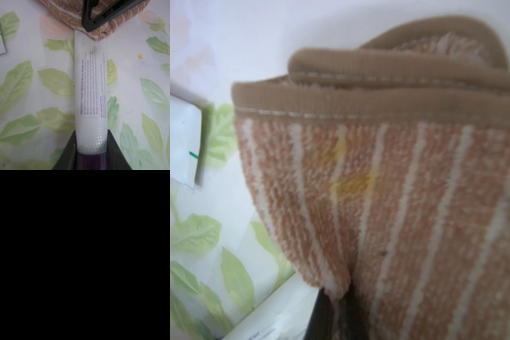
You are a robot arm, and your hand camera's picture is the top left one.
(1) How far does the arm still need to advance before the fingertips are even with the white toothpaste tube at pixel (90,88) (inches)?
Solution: 1.0
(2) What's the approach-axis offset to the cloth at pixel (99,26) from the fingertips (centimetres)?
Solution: 7.4
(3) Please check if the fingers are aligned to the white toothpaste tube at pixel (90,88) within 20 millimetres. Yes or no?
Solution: no
